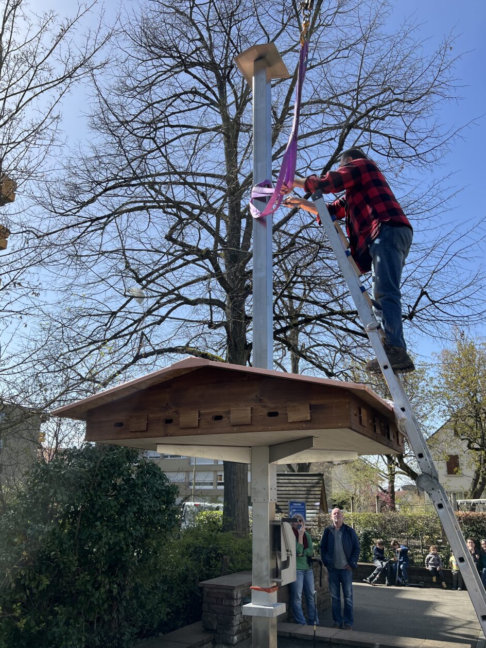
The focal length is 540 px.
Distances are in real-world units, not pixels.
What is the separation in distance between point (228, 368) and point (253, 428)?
414 mm

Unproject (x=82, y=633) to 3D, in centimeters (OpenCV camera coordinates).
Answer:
(-155, 300, 520)

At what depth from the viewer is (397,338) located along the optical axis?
12.1ft

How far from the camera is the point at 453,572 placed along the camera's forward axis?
49.4 feet

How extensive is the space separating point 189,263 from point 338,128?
4263 mm

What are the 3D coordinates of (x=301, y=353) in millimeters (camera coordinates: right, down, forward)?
(1374, 697, 12548)

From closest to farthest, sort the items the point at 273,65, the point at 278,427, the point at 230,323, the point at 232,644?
the point at 278,427
the point at 273,65
the point at 232,644
the point at 230,323

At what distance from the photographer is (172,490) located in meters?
6.77

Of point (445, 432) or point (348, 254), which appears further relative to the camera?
point (445, 432)

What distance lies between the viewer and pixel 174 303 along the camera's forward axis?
1191cm

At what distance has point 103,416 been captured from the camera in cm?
404

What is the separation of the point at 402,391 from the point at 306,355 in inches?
363

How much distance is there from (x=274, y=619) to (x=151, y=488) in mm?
3070

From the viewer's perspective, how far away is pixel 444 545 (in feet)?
56.9

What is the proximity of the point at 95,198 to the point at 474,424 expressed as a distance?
21.6 m

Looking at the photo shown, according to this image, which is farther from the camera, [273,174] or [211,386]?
[273,174]

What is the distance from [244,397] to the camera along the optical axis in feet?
11.4

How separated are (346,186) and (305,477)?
12697 millimetres

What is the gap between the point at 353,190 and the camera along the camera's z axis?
13.4 feet

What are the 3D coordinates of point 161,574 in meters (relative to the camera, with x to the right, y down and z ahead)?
(-1.01, 3.11, 6.68)

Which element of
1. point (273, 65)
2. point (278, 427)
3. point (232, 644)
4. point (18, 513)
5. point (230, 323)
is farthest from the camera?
point (230, 323)

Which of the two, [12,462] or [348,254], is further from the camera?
[12,462]

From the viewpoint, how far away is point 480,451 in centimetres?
2535
